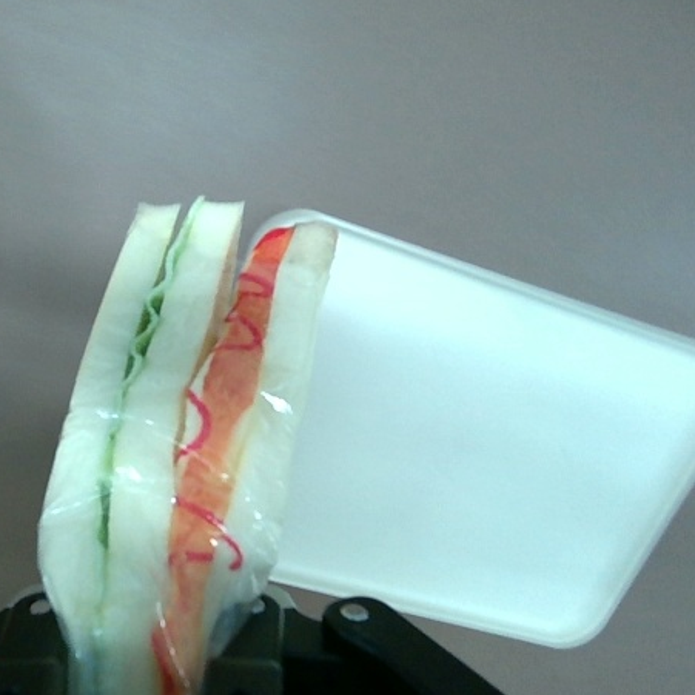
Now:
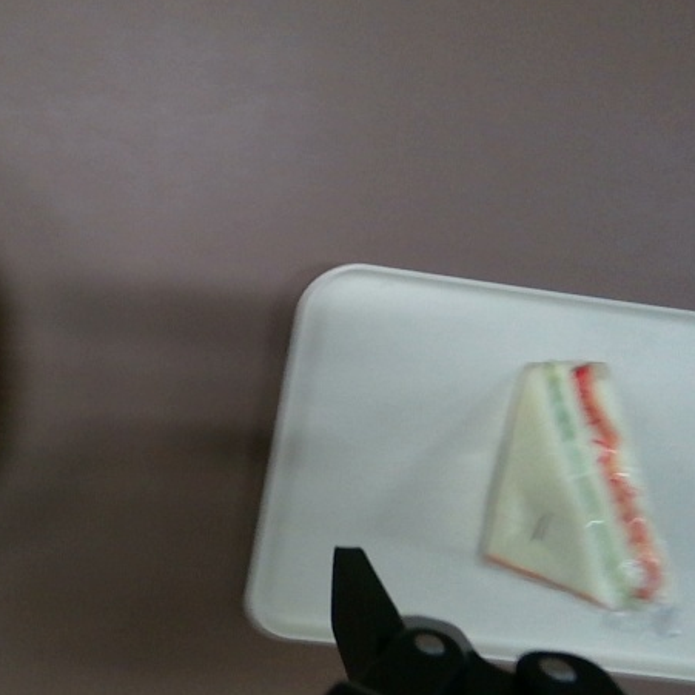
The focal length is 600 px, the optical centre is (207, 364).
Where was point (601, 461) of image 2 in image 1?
moved
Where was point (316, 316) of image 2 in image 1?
hidden
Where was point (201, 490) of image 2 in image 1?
hidden
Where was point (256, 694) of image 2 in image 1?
hidden
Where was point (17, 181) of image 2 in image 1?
[5, 69]
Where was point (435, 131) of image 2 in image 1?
[417, 103]
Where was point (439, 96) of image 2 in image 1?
[427, 70]
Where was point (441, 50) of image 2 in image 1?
[436, 25]
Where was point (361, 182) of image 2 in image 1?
[340, 139]
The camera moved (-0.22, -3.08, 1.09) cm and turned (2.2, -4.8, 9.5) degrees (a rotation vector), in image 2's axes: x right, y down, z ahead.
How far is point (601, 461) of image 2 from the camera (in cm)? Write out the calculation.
In image 1: it moved, so can't triangulate
Estimated depth ≈ 35.2 cm
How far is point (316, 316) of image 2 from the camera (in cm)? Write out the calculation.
In image 1: hidden, so can't triangulate
Estimated depth ≈ 37.4 cm
